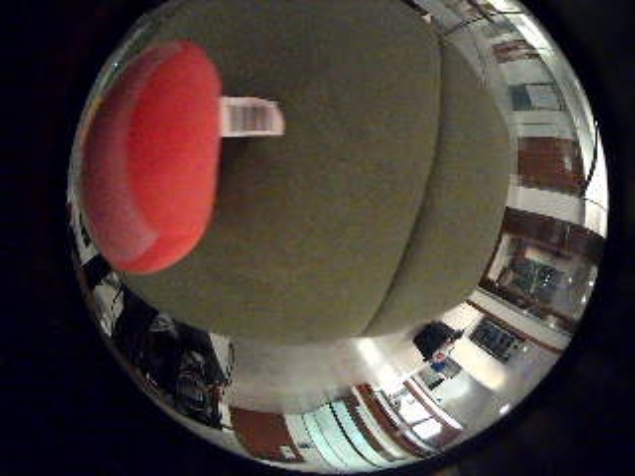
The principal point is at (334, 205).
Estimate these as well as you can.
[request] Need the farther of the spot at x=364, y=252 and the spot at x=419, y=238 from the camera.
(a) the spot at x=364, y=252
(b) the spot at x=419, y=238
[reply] b
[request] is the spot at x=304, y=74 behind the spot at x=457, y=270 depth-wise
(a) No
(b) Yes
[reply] a
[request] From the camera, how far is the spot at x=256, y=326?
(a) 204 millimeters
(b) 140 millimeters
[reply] b
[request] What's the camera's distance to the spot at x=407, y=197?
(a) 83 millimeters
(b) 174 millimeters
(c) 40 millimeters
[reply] b
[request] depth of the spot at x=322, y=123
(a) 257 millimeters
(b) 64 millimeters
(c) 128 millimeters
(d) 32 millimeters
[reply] c
